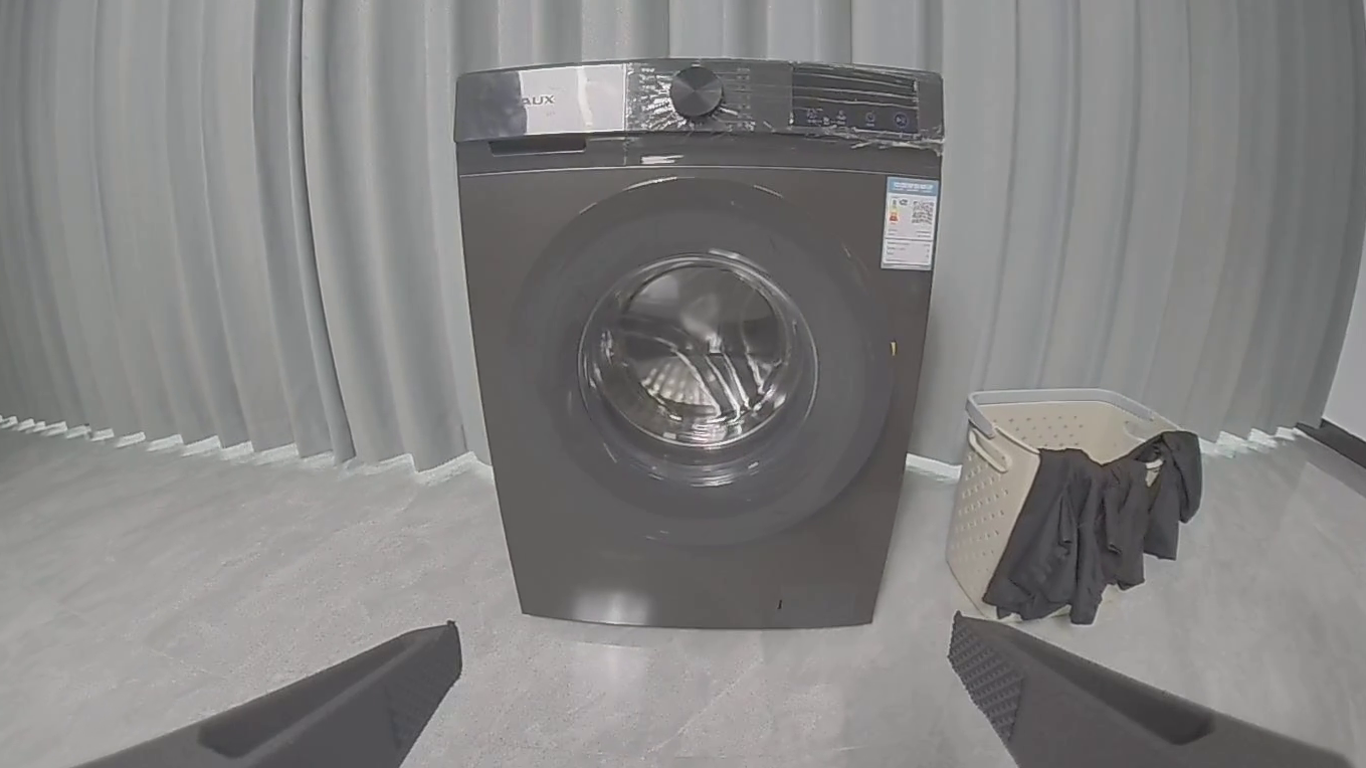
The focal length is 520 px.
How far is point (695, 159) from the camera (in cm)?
57.1
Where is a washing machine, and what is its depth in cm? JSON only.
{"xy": [705, 247], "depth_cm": 58.5}
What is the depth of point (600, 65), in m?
0.545
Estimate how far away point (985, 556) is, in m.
0.796
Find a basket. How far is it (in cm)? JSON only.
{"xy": [1093, 413], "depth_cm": 90.2}
